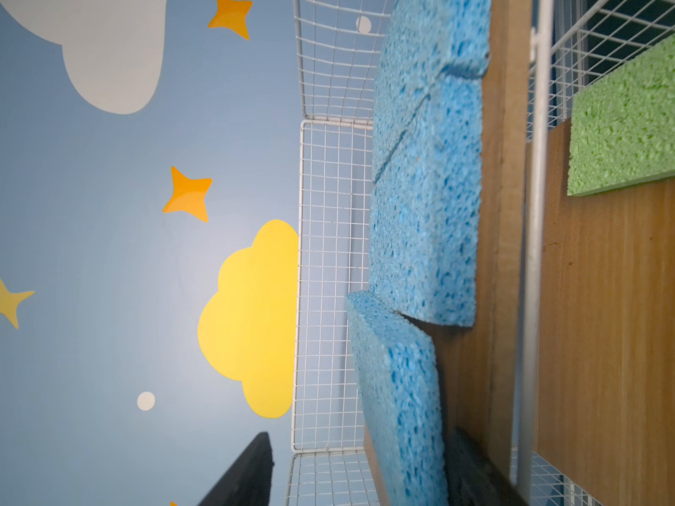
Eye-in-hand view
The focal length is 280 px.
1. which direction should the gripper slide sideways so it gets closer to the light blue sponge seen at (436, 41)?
right
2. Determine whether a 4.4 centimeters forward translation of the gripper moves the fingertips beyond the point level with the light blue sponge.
No
